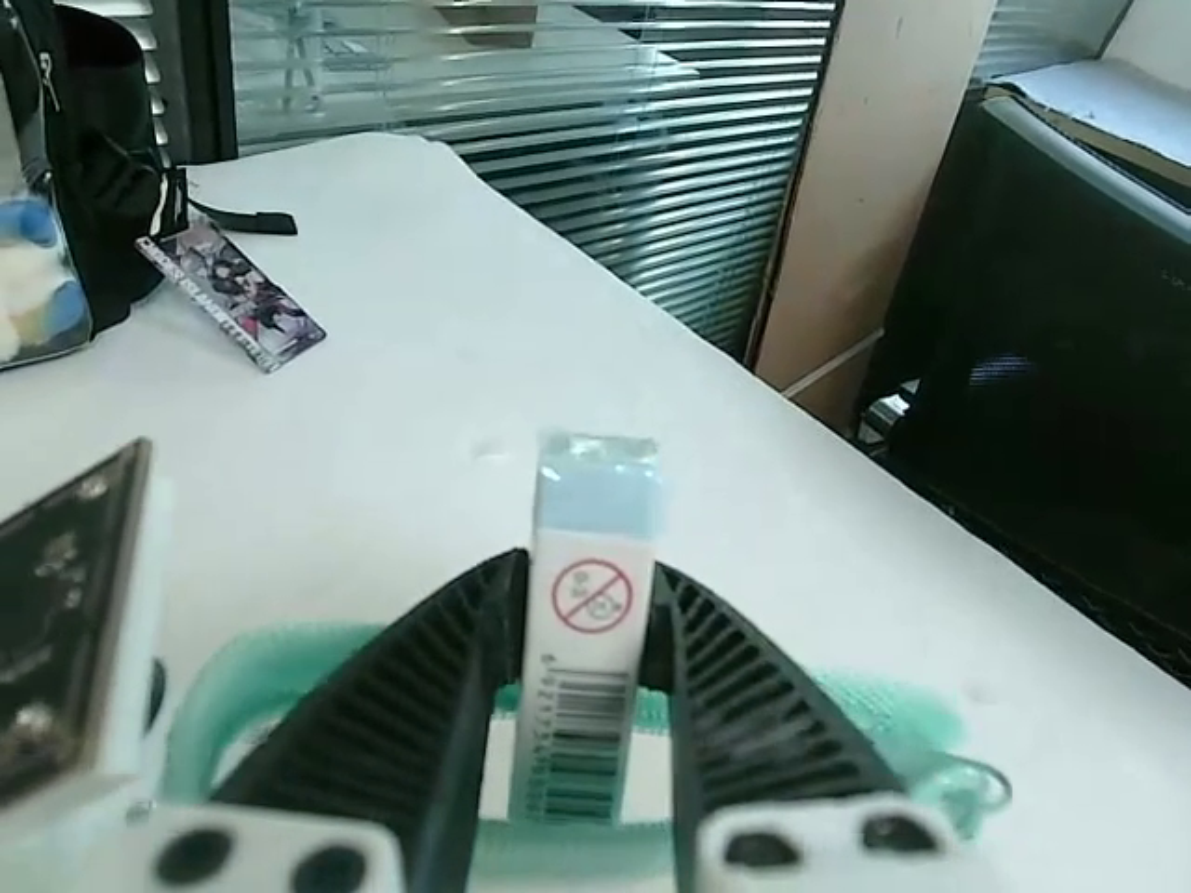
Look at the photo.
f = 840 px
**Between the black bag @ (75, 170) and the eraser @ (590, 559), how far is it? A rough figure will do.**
0.39 m

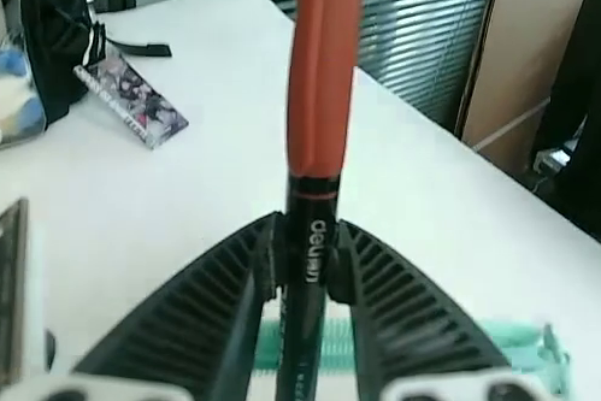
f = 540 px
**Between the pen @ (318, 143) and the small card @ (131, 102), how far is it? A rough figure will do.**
0.39 m

